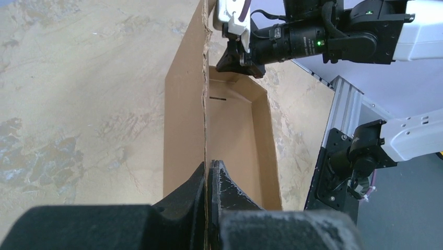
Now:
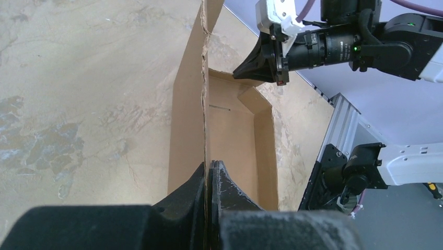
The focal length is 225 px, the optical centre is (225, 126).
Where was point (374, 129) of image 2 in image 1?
[380, 108]
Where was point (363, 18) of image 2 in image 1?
moved
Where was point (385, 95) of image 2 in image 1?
[386, 71]
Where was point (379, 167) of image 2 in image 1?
[383, 146]
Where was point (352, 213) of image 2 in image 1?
[365, 196]
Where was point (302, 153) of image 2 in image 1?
[305, 140]
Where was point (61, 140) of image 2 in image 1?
[61, 155]
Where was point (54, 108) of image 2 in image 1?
[51, 125]
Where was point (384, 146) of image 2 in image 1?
[385, 122]
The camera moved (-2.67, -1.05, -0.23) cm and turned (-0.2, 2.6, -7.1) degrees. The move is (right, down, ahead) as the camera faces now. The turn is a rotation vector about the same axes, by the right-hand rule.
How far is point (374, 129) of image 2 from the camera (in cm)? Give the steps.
In image 1: (380, 108)
Lens distortion: small
Corrected for the turn = (380, 108) rotated by (0.2, -2.6, 7.1) degrees = (366, 126)
Disparity in x = 366 - 374 = -8 px, too small to triangulate
Depth by eye: about 71.1 cm
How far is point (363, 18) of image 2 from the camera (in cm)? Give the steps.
In image 1: it moved, so can't triangulate
Depth by eye: about 29.1 cm
